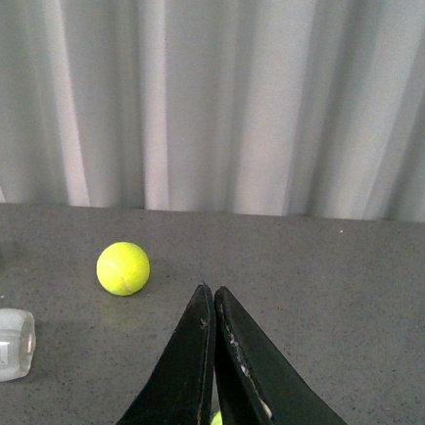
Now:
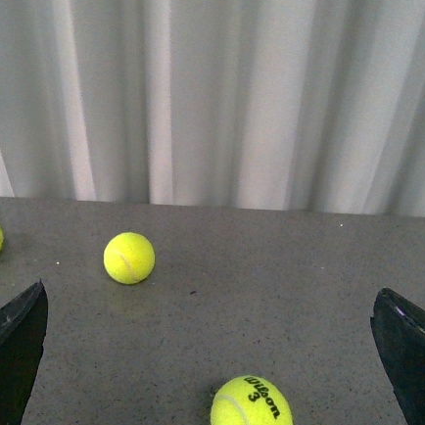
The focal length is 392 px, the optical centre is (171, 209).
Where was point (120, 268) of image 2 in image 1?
[114, 280]
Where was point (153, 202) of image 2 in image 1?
[148, 207]
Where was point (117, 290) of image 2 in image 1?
[110, 302]
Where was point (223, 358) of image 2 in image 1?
hidden
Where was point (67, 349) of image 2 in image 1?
[57, 366]
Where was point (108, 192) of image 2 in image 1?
[102, 197]
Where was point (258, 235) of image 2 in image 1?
[256, 242]
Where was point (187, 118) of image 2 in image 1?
[183, 121]
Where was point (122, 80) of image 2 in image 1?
[116, 83]
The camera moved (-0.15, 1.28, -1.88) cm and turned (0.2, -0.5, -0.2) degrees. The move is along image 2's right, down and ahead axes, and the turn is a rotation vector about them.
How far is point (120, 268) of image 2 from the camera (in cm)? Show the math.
Match in image 1: (114, 280)
Lens distortion: small
Without the rotation = (114, 280) rotated by (-0.2, 0.5, 0.2) degrees = (117, 281)
Parallax in y = 281 − 268 = 13 px
Pixels from centre = 281 − 209 = 72 px
Depth = (focal length × move down − pixels from centre × move ahead) ÷ parallax = (392 × 1.28 − 72 × (-1.88)) ÷ 13 = (501.76 − (-135.36)) ÷ 13 = 637.12 ÷ 13 = 49.0 cm
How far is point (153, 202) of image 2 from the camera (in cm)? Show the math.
Match in image 1: (148, 207)
Lens distortion: small
Without the rotation = (148, 207) rotated by (-0.2, 0.5, 0.2) degrees = (151, 208)
Parallax in y = 208 − 202 = 6 px, too small to triangulate
Estimated depth ≈ 74.2 cm
